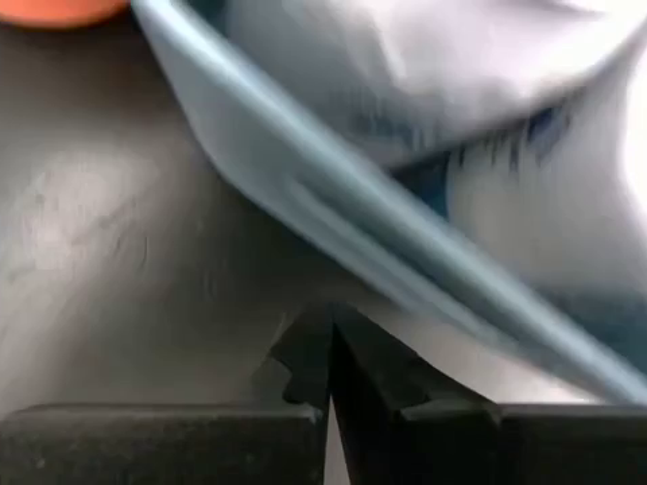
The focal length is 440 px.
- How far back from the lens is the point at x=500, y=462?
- 37 mm
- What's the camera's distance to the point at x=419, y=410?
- 57 mm
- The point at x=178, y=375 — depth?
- 147 mm
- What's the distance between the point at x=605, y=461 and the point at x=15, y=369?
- 152 mm
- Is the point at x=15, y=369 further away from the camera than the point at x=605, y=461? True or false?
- true
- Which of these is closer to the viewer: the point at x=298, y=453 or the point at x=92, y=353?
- the point at x=298, y=453
